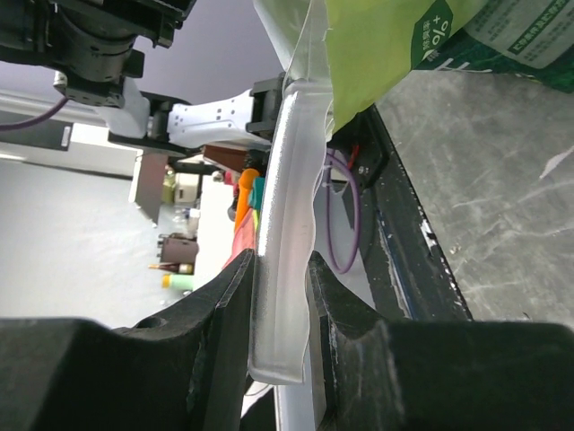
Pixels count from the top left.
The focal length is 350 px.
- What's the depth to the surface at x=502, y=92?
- approximately 0.269 metres
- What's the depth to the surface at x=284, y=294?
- approximately 0.130 metres
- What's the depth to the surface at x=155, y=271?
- approximately 2.797 metres
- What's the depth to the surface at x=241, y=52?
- approximately 0.688 metres
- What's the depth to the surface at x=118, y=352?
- approximately 0.041 metres
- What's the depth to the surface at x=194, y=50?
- approximately 0.670 metres
